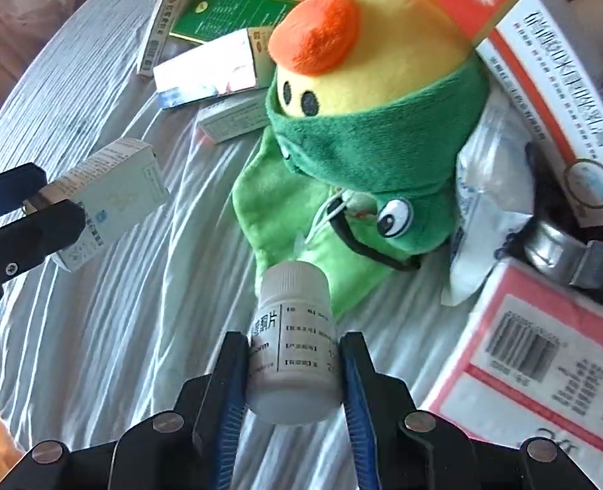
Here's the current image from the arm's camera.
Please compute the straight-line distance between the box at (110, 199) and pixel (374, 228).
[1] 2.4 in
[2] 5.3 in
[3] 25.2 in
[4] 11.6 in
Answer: [2]
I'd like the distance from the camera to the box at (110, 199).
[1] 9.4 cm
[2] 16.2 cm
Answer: [2]
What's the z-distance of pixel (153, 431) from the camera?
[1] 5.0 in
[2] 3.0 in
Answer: [2]
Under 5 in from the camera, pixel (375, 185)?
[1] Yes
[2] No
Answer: [2]
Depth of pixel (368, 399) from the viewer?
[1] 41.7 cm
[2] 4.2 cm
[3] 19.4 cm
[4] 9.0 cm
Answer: [4]
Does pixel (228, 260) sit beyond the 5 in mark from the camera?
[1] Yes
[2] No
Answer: [1]
